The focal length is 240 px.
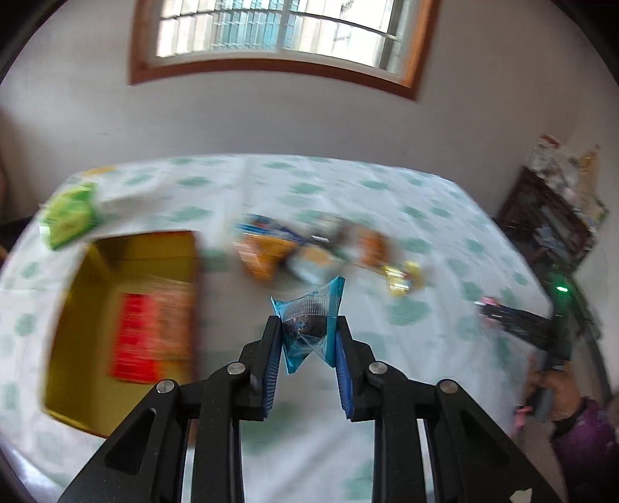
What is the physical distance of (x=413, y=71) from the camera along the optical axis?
0.896 meters

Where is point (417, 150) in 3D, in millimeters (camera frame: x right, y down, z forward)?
(691, -715, 1277)

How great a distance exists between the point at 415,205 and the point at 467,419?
546 millimetres

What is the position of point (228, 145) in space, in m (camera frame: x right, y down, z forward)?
(-0.416, -0.612, 1.087)

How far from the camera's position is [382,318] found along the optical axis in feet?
0.931

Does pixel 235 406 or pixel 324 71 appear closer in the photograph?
pixel 235 406

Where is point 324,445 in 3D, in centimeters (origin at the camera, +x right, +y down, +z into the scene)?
(1.5, 16.9, 17.2)

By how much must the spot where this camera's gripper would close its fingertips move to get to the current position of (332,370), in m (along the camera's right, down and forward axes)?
(0.025, 0.077, 0.098)

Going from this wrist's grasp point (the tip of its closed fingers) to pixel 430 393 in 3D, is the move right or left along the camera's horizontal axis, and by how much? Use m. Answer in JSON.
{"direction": "right", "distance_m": 0.041}

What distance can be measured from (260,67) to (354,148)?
688 mm

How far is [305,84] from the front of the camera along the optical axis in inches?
36.62

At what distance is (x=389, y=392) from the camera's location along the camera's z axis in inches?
2.39

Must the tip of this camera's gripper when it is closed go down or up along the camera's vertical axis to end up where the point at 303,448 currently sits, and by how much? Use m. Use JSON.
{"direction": "down", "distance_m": 0.133}

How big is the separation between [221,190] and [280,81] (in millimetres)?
875

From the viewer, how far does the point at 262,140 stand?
110.7cm

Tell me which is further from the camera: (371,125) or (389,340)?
(371,125)

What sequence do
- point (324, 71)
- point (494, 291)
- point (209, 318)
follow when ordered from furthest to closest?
point (324, 71) > point (494, 291) > point (209, 318)

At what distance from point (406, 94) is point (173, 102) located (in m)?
1.235

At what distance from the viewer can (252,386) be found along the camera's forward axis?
0.069 metres

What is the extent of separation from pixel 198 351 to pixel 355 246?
0.271 metres

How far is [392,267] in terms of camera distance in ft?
1.046

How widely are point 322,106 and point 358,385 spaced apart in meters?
1.277

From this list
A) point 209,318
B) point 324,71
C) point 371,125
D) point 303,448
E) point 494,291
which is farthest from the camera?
point 371,125

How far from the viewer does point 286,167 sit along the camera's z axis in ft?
1.751

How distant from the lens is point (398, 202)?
0.507 meters

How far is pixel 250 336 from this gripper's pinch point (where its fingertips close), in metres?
0.134

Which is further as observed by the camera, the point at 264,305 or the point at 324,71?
the point at 324,71
